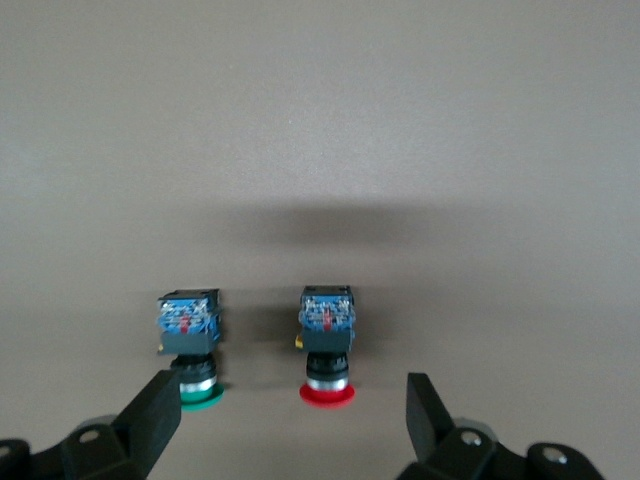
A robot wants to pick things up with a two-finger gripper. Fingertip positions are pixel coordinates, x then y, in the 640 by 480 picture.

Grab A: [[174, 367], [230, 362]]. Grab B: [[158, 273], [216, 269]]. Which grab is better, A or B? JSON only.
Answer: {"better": "A", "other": "slips"}

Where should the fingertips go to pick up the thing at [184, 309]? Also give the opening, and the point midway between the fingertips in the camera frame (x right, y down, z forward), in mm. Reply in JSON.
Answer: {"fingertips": [[155, 342], [236, 340]], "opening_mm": 59, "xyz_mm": [-92, 72, 278]}

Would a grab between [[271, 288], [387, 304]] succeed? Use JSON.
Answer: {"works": true}

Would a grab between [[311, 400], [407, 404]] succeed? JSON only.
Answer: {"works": false, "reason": "finger_hits_object"}

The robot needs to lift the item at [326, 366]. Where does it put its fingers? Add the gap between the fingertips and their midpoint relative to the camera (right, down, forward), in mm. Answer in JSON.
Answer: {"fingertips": [[283, 340], [369, 341]], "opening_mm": 61, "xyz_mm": [3, 71, 275]}

